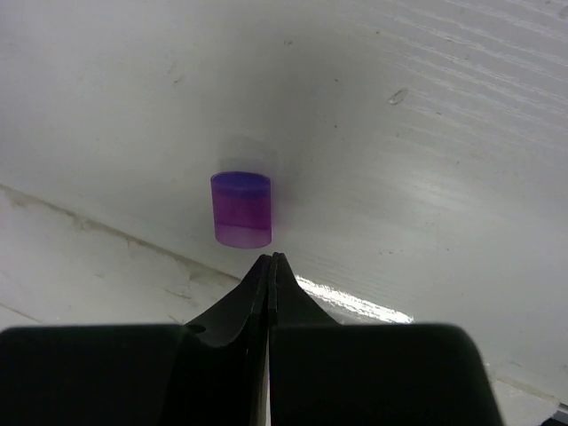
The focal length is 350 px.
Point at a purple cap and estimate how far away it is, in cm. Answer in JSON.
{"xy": [241, 193], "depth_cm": 14.6}
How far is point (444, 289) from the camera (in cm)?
16.3
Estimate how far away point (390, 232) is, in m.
0.153
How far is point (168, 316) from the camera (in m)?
0.225
